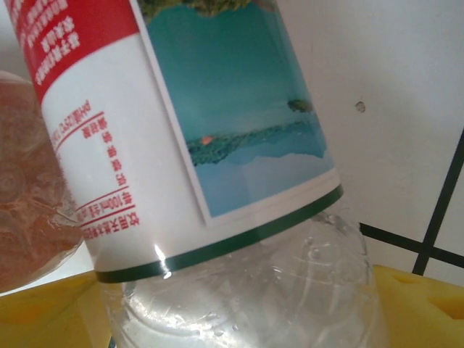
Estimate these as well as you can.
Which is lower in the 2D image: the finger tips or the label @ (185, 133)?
the finger tips
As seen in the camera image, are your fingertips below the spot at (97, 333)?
no
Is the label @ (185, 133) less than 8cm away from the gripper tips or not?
yes
